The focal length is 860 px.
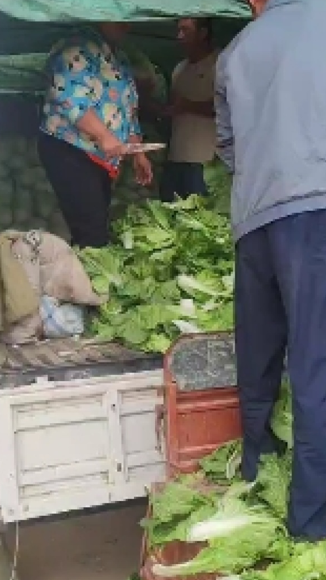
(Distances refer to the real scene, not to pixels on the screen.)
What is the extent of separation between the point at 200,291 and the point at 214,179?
1000 mm

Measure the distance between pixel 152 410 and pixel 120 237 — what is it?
148 centimetres

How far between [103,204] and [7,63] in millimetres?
1540

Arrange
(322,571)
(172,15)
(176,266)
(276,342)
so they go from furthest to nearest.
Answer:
(176,266), (172,15), (276,342), (322,571)

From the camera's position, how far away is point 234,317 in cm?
311

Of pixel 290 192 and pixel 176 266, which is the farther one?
pixel 176 266

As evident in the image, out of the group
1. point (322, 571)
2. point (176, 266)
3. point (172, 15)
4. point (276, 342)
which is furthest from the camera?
point (176, 266)

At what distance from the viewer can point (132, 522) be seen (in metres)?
4.93

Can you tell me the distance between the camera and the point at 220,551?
8.69ft

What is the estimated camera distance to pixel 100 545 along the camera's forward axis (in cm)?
467

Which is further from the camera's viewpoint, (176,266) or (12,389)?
(176,266)

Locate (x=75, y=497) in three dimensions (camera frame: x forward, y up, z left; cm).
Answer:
(345, -82, 35)

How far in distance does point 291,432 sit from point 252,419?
158mm

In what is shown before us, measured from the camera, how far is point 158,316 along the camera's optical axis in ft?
12.6

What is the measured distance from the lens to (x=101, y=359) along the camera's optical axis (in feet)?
11.9

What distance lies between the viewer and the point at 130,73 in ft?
15.0

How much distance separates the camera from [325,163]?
270 cm

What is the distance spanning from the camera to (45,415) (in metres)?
3.42

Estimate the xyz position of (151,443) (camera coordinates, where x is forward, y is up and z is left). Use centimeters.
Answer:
(360, -64, 5)

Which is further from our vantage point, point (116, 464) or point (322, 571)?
point (116, 464)

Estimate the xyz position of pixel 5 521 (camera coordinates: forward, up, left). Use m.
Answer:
(3.34, -0.88, 0.60)

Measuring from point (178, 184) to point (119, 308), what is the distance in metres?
1.84

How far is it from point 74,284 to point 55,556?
1.52m
